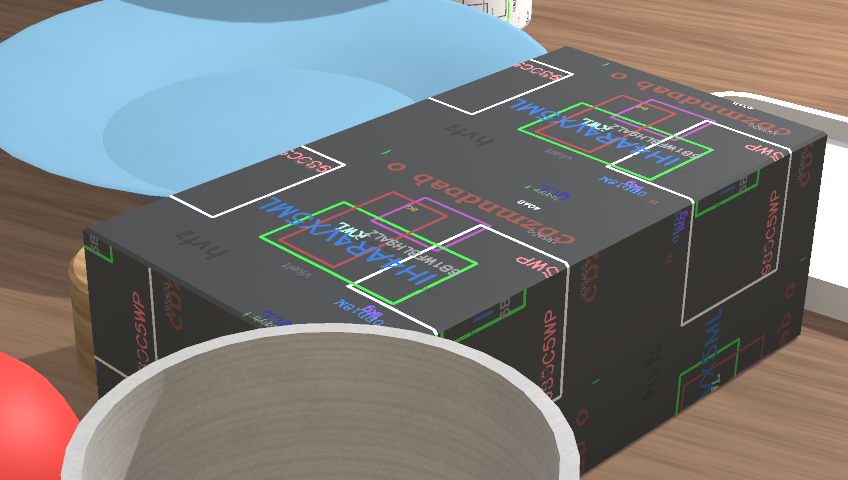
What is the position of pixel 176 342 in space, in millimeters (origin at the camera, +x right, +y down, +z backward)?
(-53, 22, -347)

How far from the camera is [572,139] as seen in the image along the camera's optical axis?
405mm

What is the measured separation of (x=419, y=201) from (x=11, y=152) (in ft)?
0.533

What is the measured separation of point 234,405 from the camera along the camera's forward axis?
0.916 ft

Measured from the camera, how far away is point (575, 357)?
0.361m

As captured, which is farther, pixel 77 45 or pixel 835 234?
pixel 77 45

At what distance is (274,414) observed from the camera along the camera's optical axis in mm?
283

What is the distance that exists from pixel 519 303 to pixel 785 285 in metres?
0.112

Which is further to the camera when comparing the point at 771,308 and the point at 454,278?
the point at 771,308

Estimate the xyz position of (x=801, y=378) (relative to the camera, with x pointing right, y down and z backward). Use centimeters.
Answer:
(9.7, 3.6, -42.0)

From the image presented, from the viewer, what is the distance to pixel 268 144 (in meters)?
0.537

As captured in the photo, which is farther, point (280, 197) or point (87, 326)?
point (87, 326)

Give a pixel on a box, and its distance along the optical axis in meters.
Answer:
[499,240], 0.356 meters

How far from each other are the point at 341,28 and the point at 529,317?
28.7 centimetres

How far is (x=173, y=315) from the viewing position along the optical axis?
0.344 metres

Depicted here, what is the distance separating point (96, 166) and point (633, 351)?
0.680 ft

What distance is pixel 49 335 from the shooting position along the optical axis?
17.13 inches

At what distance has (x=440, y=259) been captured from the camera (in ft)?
1.141
